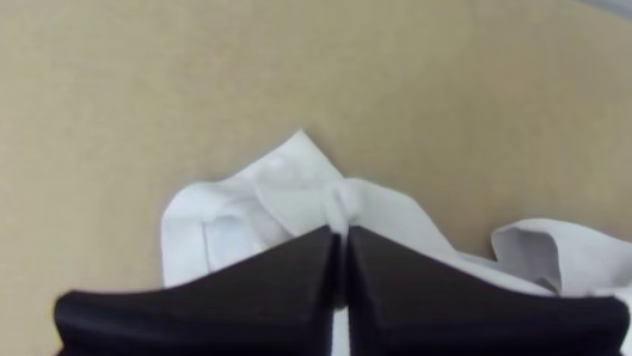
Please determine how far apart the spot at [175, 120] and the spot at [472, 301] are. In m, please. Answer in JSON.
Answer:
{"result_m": 0.246}
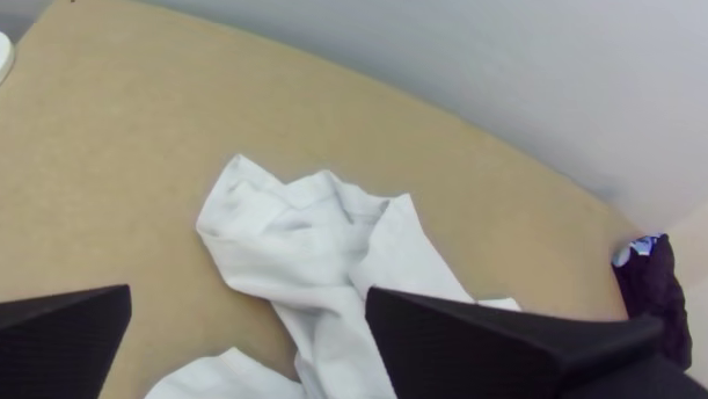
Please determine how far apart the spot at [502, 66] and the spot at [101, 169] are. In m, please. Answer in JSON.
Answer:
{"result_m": 0.522}
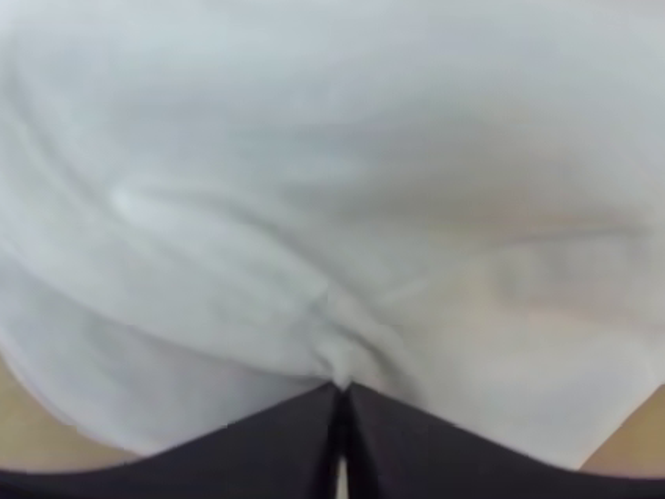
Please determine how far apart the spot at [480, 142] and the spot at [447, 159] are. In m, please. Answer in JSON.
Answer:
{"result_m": 0.013}
